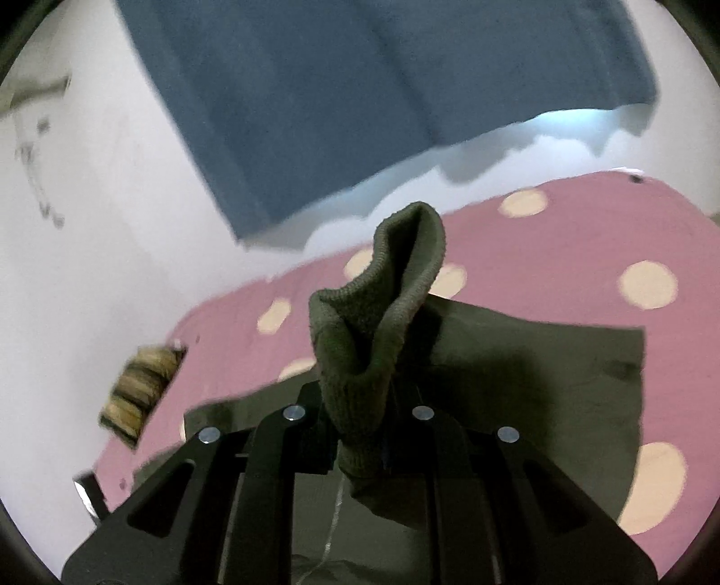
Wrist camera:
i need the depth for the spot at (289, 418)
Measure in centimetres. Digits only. 7.9
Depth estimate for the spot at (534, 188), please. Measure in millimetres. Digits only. 486
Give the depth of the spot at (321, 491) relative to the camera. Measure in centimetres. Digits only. 29.5
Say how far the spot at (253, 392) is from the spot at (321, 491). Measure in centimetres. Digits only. 26.4
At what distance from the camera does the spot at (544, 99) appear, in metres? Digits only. 0.429
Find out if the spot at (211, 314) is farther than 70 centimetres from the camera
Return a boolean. True
